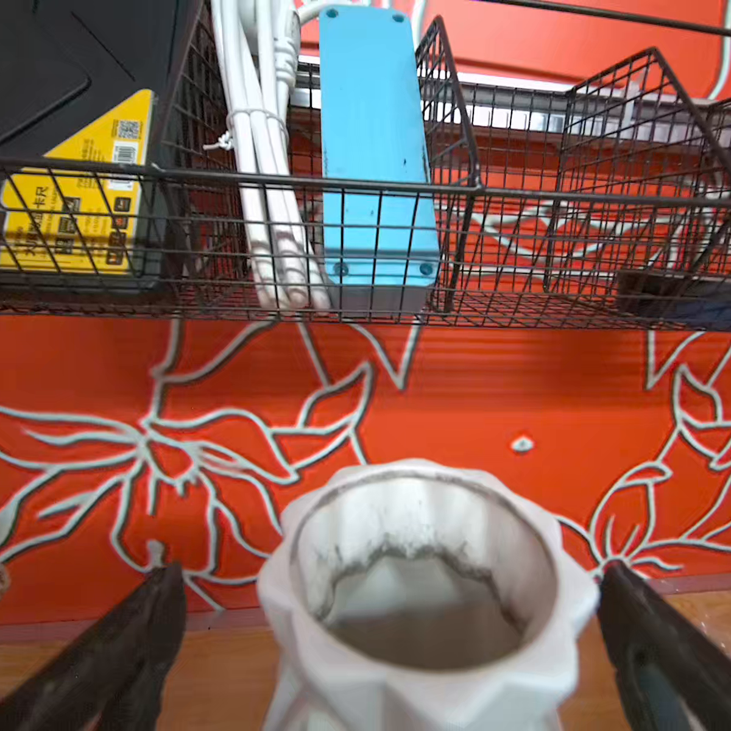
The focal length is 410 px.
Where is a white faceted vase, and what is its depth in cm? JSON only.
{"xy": [429, 600], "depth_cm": 11.4}
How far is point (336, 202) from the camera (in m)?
0.175
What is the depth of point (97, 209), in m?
0.163
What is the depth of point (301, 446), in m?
0.348
